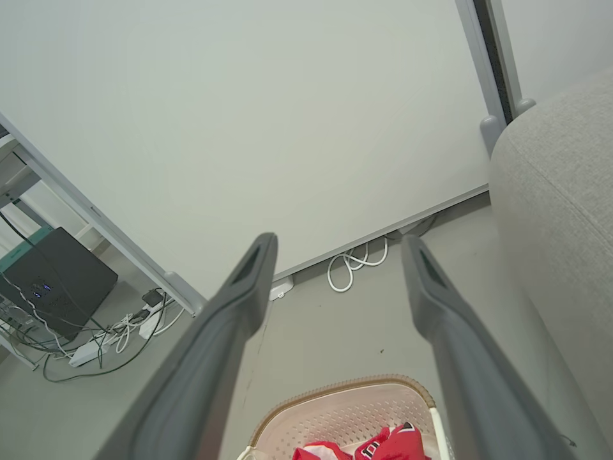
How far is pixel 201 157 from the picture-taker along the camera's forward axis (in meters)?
0.753

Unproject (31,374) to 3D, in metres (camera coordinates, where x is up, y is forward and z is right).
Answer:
(-0.739, 1.675, -1.402)

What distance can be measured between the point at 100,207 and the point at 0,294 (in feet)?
3.124

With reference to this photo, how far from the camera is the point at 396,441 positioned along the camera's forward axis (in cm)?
37.8

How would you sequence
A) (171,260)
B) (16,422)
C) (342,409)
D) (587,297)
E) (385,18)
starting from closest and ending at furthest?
1. (587,297)
2. (342,409)
3. (385,18)
4. (171,260)
5. (16,422)

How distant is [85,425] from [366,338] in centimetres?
100.3

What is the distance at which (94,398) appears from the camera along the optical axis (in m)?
1.150

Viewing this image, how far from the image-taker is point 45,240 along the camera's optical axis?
1.668 m

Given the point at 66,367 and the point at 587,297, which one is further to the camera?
the point at 66,367

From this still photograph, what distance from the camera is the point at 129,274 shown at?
2.020 meters

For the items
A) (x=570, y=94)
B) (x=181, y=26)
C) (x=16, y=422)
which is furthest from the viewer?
(x=16, y=422)

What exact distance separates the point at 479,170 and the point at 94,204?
97.4 cm

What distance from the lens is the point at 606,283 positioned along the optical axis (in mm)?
201

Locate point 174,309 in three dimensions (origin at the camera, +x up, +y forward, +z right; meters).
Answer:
(-0.327, 1.340, -0.538)

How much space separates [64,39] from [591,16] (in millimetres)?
1020

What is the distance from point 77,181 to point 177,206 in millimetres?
248

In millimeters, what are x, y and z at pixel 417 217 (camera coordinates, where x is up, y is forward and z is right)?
(32, 787, 289)

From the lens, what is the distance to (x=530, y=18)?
519mm

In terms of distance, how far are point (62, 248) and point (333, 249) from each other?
163.2cm

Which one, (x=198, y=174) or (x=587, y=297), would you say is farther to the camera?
(x=198, y=174)

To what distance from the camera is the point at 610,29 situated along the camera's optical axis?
0.505 meters

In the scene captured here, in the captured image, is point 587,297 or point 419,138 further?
point 419,138

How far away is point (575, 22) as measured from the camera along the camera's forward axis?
0.510 m
